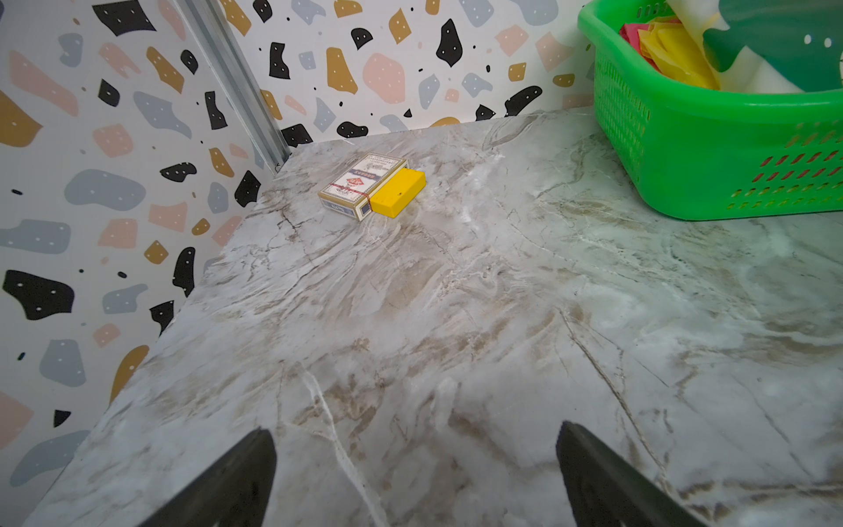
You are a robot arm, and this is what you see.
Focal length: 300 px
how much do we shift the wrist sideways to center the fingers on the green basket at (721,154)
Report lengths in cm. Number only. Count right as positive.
18.2
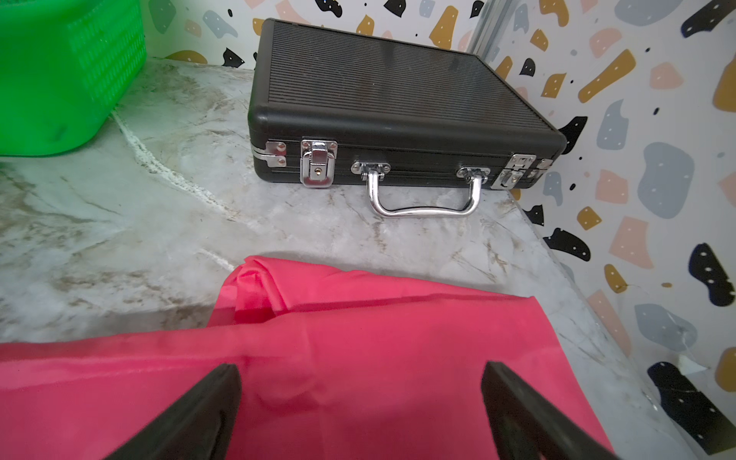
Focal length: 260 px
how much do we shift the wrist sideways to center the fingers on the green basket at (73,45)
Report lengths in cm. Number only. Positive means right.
-19.1
